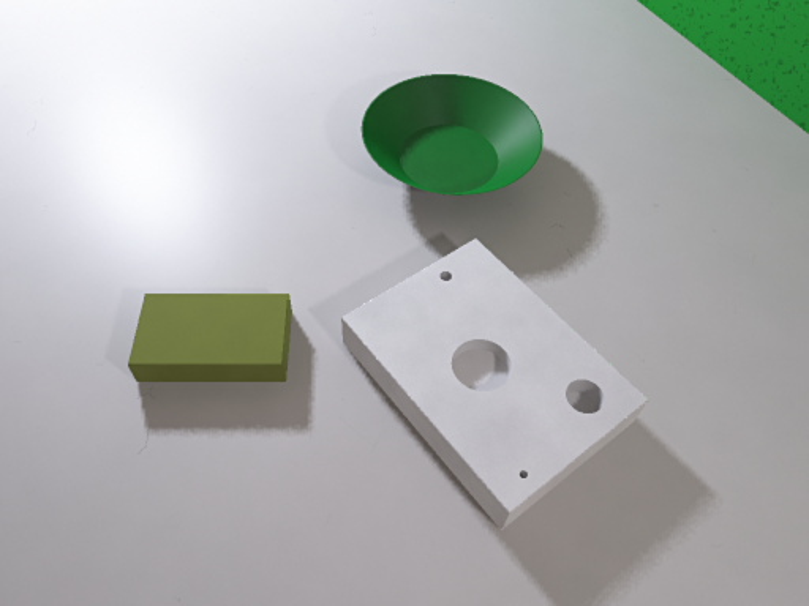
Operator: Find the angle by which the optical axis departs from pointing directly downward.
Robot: 36°.
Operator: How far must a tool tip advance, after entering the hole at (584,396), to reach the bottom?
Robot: 0.015 m.
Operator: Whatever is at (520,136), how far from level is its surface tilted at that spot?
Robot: 44°.
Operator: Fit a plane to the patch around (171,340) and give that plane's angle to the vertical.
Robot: 90°.
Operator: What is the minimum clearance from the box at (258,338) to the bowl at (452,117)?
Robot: 0.105 m.
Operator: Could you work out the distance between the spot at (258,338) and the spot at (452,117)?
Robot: 0.237 m.
